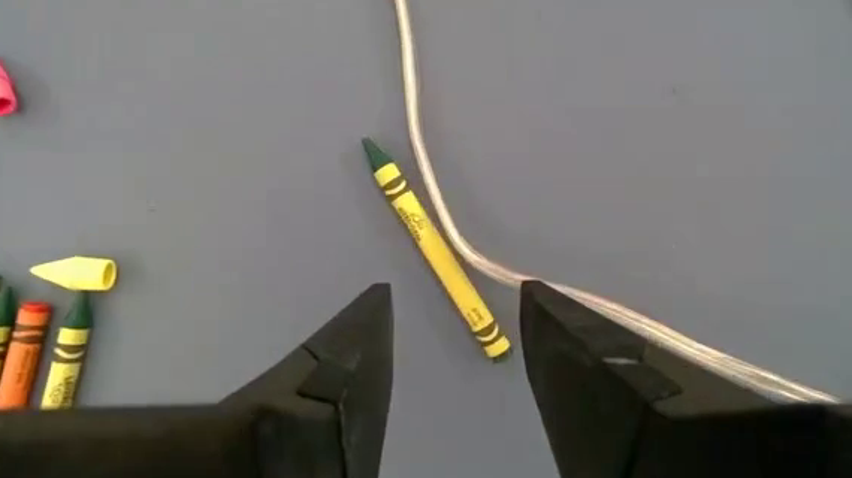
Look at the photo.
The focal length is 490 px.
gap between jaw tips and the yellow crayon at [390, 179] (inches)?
About 3.0 inches
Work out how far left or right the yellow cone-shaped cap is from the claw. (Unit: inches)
Left by 4.9 inches
